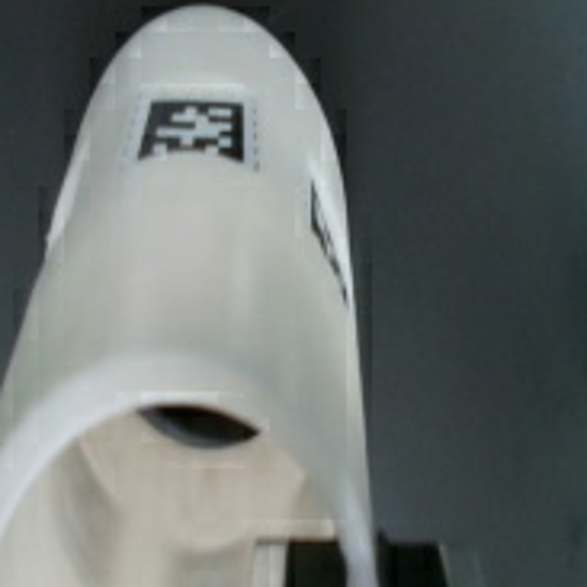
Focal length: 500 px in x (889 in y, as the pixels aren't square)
Input: Tell me how far into the scene the spot at column 476, row 4 sits, measured from the camera. Measure in centimetres.
Output: 15.7 centimetres
Input: I want to know how far the spot at column 364, row 101 is from the camera. Measure in centimetres.
Output: 16.3 centimetres
Input: how far the spot at column 418, row 287 from the spot at column 412, row 136
Measure in centimetres.
Output: 3.1 centimetres
